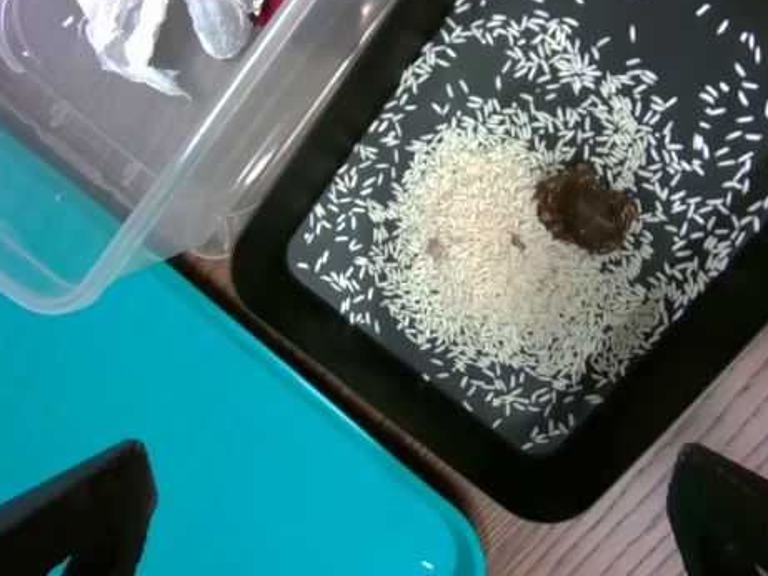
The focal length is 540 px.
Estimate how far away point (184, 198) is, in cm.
18.4
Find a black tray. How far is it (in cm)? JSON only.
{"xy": [580, 475], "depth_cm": 25.6}
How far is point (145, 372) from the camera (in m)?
0.286
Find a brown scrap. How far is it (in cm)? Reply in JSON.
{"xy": [585, 208], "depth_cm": 24.1}
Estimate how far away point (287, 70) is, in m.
0.192
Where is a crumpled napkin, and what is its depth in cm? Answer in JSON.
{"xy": [154, 17], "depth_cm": 22.7}
